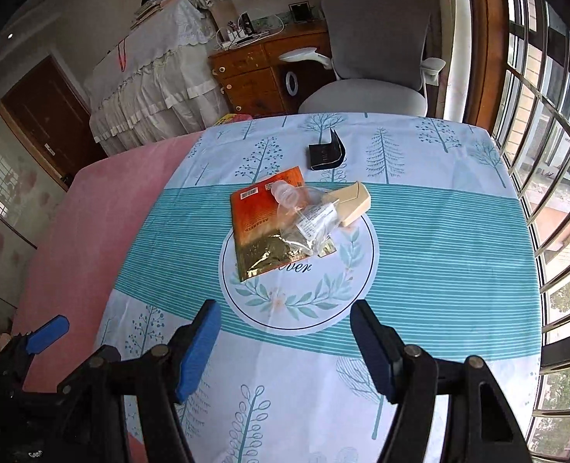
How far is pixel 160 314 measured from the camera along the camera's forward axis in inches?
11.17

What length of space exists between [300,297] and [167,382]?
201 mm

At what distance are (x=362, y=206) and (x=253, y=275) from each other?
15.5cm

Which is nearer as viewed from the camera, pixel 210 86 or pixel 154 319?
pixel 154 319

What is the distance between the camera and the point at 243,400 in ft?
0.655

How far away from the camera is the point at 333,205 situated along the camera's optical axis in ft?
0.858

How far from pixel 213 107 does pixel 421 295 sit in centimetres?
151.9

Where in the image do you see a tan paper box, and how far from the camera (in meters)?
[352, 203], 0.271 meters

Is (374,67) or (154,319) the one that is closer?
(154,319)

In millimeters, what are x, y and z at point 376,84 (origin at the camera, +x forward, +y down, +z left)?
(816, -634, -388)

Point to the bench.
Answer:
[458,245]

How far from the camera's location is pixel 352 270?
251 millimetres

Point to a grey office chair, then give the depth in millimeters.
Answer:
(374,52), 719 millimeters

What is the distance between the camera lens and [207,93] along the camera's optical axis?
4.034 feet

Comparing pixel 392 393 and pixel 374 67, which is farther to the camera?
pixel 374 67

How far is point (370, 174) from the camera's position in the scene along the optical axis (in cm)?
31.9

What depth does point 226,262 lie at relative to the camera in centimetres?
30.1

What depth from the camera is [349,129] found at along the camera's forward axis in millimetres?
389

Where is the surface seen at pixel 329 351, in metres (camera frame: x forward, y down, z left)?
(0.210, 0.118, -0.045)

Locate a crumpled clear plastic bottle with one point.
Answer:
(308, 211)

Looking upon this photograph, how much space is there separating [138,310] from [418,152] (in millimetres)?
503
